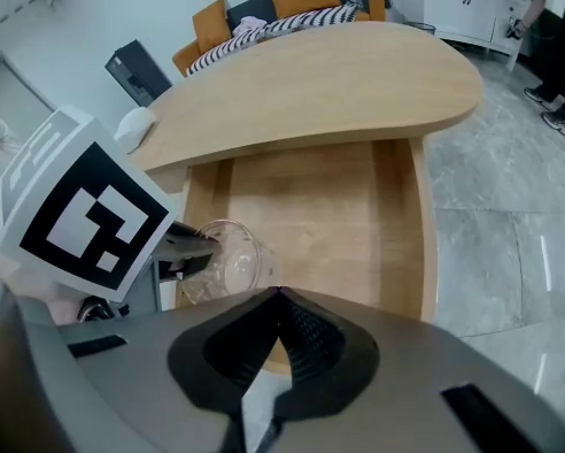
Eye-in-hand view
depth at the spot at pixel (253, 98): 22 centimetres
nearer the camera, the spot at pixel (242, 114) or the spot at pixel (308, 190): the spot at pixel (242, 114)
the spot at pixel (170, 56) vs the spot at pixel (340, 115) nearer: the spot at pixel (340, 115)
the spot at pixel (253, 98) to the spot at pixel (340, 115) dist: 15 centimetres
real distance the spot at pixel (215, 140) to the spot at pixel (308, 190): 15 centimetres
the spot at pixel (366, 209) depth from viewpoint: 23 centimetres
